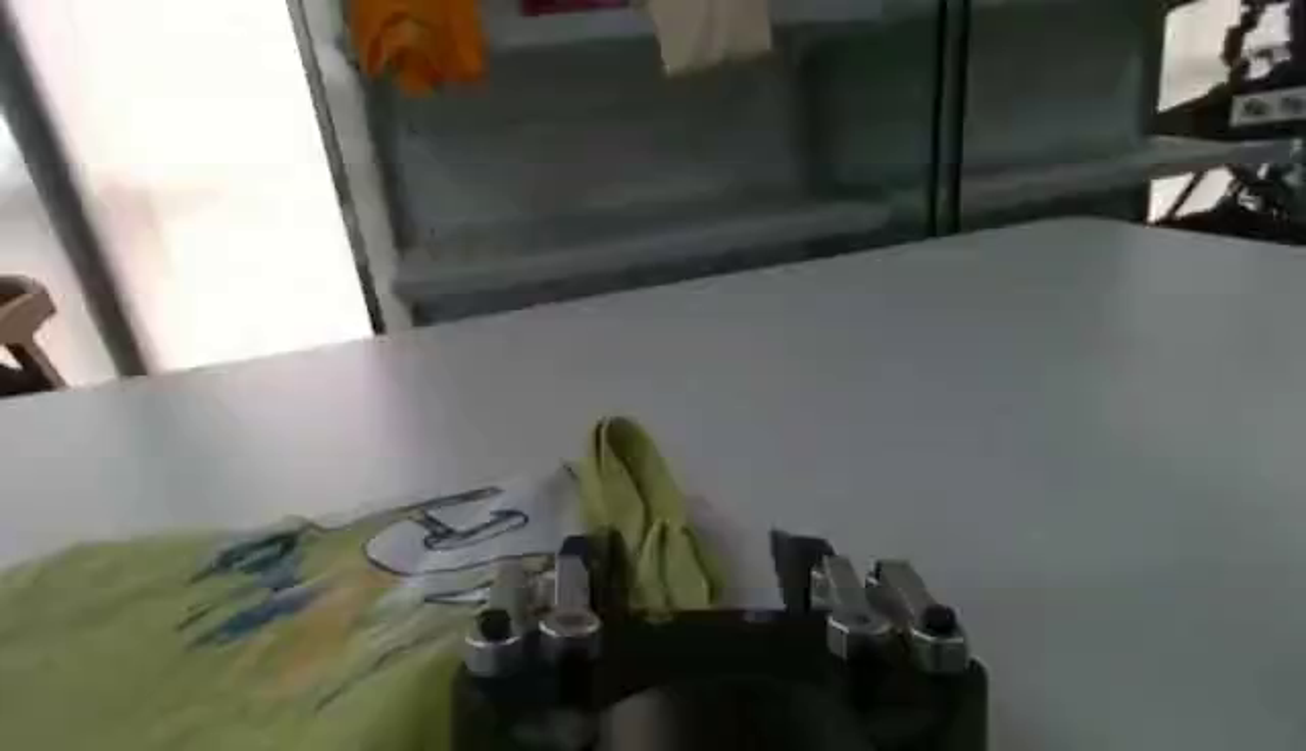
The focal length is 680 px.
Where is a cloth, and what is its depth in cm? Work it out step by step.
Pixel: (419, 39)
Edge pixels: (354, 46), (482, 46)
Span in the image = 482 - 354 = 128 px
Real span ≈ 18.2 cm
Depth = focal length · real span / span in the image = 680 · 18.2 / 128 = 96.7 cm
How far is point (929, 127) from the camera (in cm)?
117.6
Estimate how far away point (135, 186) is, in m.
1.48
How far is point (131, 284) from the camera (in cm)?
153.9
